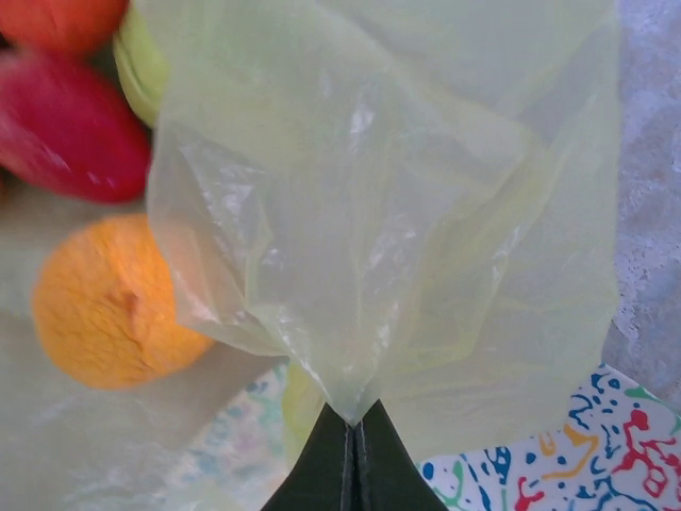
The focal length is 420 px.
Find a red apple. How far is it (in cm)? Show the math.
Location: (75, 141)
Endpoints: (60, 194), (82, 64)
Size in the image = sqrt((82 - 60)**2 + (194 - 64)**2) = 132 px
Real size ~ 5.6 cm
Depth = focal length * real size / size in the image = 420 * 5.6 / 132 = 17.8 cm
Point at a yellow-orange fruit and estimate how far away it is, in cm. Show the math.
Location: (108, 329)
Endpoints: (70, 237), (147, 380)
Size in the image = sqrt((147 - 70)**2 + (380 - 237)**2) = 162 px
Real size ~ 5.5 cm
Depth = focal length * real size / size in the image = 420 * 5.5 / 162 = 14.3 cm
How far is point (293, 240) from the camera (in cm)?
15.9
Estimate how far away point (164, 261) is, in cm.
13.9
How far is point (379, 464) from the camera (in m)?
0.061
